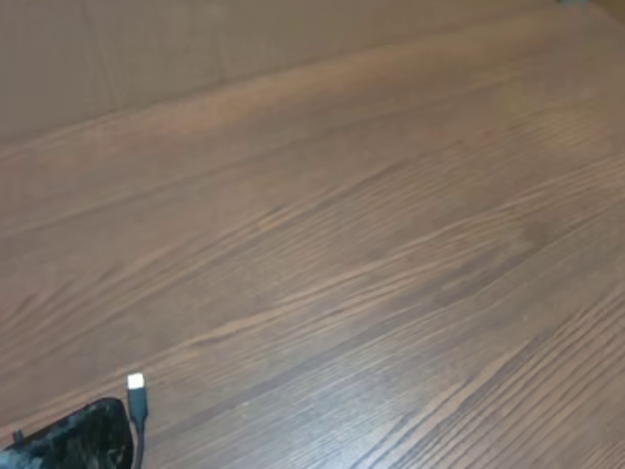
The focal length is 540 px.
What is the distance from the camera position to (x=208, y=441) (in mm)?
463

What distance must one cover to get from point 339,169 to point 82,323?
1.071ft

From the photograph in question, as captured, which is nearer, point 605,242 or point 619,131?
point 605,242

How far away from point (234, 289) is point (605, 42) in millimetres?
788

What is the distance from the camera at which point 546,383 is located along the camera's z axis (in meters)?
0.48

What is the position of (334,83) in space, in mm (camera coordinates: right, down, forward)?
(34, -221, 797)

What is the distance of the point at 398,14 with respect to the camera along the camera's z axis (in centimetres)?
84.8

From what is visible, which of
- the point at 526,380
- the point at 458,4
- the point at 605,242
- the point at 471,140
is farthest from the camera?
the point at 458,4

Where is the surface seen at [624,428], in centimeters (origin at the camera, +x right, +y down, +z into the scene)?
(28.3, 17.7, 45.0)

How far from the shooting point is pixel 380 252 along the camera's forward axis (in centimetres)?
58.9

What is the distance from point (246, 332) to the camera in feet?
1.74

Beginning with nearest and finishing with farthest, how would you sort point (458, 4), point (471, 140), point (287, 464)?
point (287, 464) → point (471, 140) → point (458, 4)

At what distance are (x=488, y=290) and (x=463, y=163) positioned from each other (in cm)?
20.3

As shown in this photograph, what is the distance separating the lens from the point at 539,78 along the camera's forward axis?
2.667ft

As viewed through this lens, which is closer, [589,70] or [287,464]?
[287,464]

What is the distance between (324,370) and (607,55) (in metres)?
0.75

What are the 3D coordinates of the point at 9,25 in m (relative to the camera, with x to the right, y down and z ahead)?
(-0.324, -0.226, 0.638)

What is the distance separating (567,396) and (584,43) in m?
0.68

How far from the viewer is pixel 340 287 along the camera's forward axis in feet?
1.84

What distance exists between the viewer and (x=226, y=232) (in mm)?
613

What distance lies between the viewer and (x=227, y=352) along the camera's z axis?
1.694ft

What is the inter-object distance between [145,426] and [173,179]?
0.977 ft

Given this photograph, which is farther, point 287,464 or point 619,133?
point 619,133
